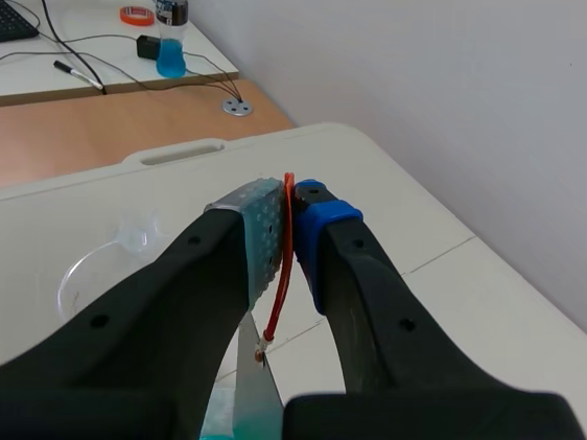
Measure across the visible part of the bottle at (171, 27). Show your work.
Physical size: about 5.9 cm
Edge pixels: (159, 27), (185, 27)
Size in pixels = 185 - 159 = 26 px
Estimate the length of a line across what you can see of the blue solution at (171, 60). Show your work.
Physical size: about 9.0 cm
Edge pixels: (171, 39), (171, 77)
Size in pixels = 77 - 39 = 38 px
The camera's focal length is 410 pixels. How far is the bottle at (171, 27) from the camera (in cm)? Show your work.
Distance from the camera = focal length * physical size / size in pixels = 410 * 5.9 / 26 = 93.0 cm
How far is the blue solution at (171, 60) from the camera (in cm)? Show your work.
Distance from the camera = focal length * physical size / size in pixels = 410 * 9.0 / 38 = 97.1 cm
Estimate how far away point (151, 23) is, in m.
1.16
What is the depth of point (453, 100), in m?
0.65
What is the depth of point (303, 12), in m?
0.85
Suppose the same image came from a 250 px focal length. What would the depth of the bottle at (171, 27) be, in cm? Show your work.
Distance from the camera = focal length * physical size / size in pixels = 250 * 5.9 / 26 = 56.7 cm
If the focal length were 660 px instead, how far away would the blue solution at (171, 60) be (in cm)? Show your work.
Distance from the camera = focal length * physical size / size in pixels = 660 * 9.0 / 38 = 156.3 cm
